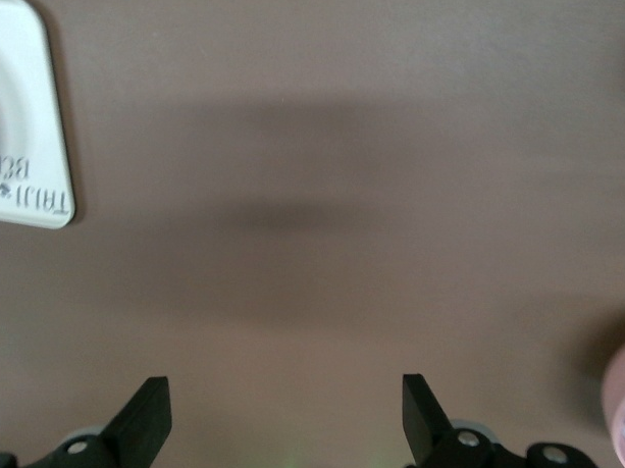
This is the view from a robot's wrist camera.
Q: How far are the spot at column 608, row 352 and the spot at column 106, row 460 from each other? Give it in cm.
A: They're about 52.4 centimeters apart.
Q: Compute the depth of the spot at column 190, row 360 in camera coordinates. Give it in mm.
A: Somewhere near 571 millimeters.
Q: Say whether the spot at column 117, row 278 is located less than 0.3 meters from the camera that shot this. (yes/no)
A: no
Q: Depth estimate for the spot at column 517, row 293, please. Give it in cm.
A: Its depth is about 43.7 centimeters.
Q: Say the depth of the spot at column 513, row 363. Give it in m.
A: It's 0.470 meters away.
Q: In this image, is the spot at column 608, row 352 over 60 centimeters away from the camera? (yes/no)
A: no
